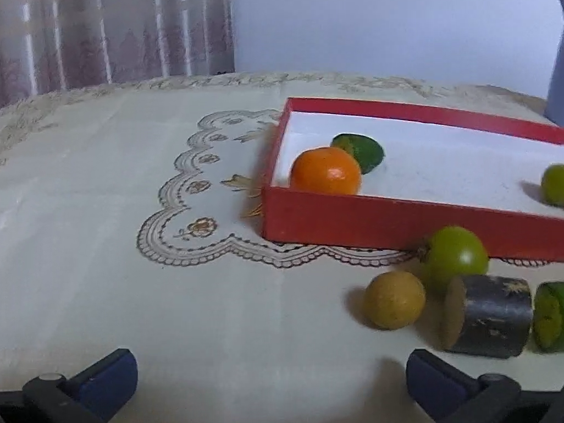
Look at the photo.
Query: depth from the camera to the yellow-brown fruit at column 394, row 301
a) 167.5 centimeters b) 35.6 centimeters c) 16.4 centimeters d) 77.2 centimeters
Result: c)
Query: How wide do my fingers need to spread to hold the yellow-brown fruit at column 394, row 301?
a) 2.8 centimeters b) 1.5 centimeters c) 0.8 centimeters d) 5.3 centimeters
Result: a)
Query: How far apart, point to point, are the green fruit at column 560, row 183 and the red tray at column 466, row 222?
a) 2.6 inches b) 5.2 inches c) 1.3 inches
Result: b)
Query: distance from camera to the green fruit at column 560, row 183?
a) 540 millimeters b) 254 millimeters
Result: b)
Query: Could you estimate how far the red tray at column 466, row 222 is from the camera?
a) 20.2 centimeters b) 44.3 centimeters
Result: a)
